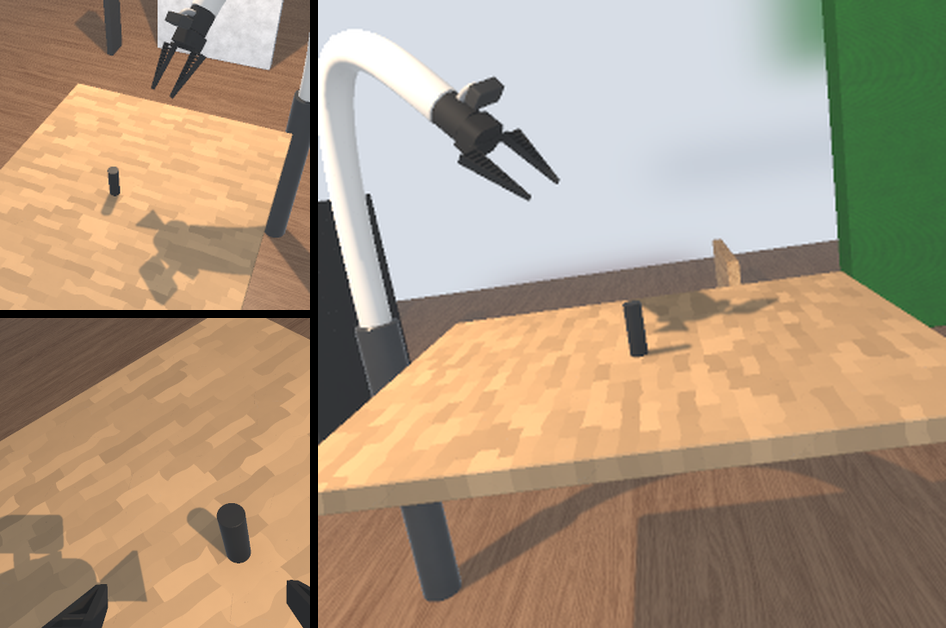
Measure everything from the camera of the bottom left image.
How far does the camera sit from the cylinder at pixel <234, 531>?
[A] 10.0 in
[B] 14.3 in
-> [B] 14.3 in
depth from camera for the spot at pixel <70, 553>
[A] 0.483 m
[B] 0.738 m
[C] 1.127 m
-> [A] 0.483 m
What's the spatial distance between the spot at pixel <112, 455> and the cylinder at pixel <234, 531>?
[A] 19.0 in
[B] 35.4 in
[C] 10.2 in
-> [C] 10.2 in
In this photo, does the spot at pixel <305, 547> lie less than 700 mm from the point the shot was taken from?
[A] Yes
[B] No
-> [A] Yes
